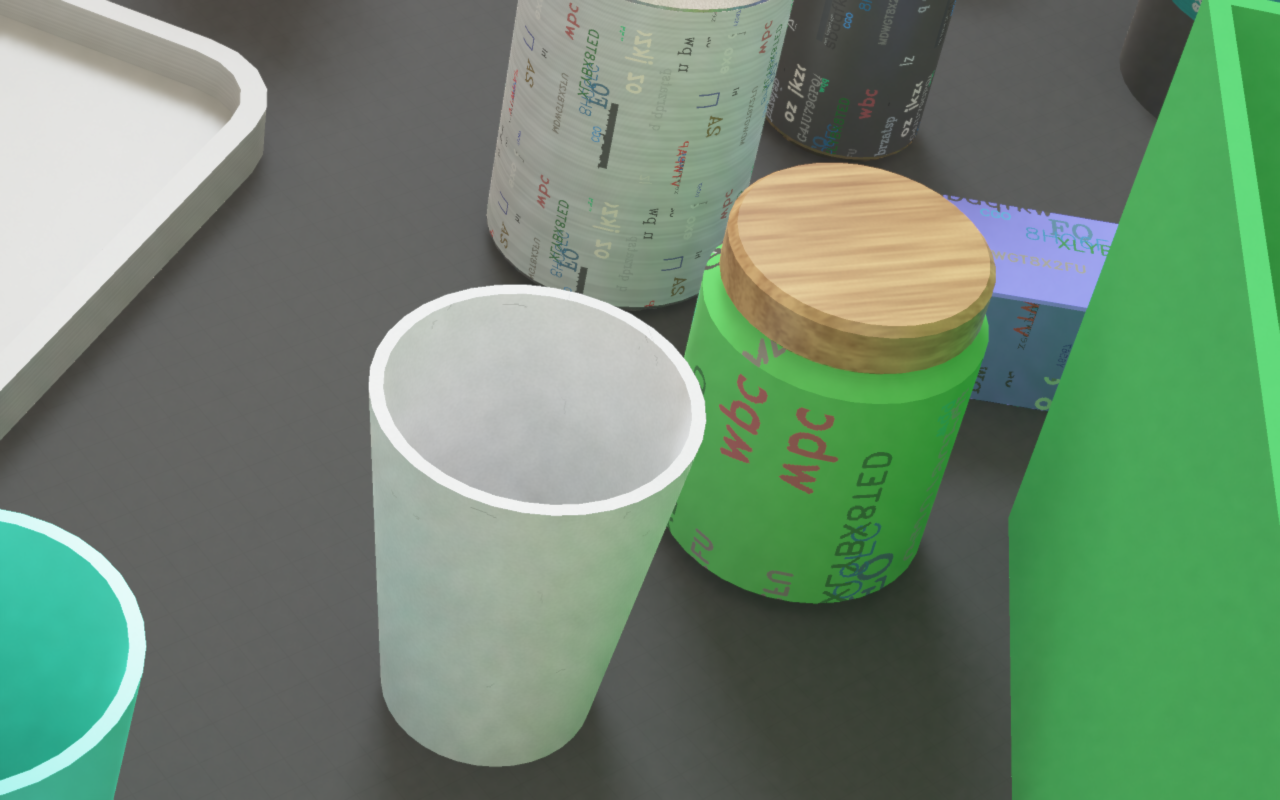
For my depth test, please say which of the cup located at <504, 572> and point <29, 55> is the farther object.
Answer: point <29, 55>
For my depth test, please say which of the jar located at <830, 379> and point <106, 312> is the farther object.
Answer: point <106, 312>
Distance of point <154, 674> from the lens?
Answer: approximately 56.1cm
I want to know how far point <50, 678> is from the camera.
Answer: approximately 48.7cm
How far does point <441, 641> lie from the point of view of this shot?
Answer: approximately 52.5cm
Check: point <1244, 107> nearer than 30cm to camera?
Answer: no
Need depth of point <91, 538> from the camera.
Answer: approximately 58.9cm
